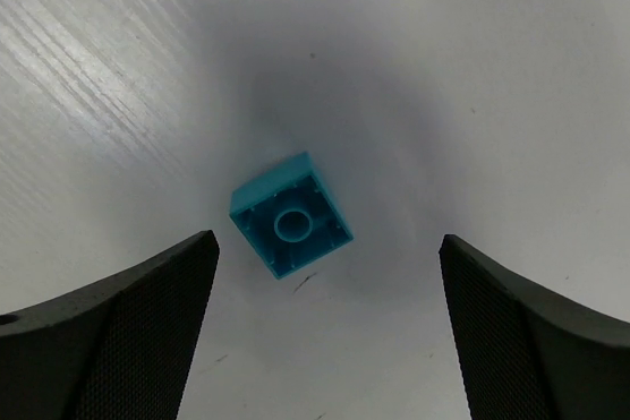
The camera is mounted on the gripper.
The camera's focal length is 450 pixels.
**Could you tell me how far to the left or right the small teal lego is from the fingers? Reply in plain English.**
To be in line with the small teal lego, the fingertips should slide 0.6 in left.

**How much more forward travel do the fingers need to be level with the small teal lego? Reply in plain English.**
The along-axis distance from the fingertips to the small teal lego works out to 0.4 in.

